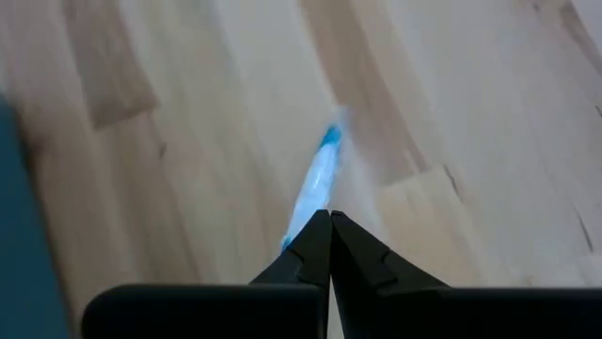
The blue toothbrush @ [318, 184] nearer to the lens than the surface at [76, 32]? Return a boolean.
True
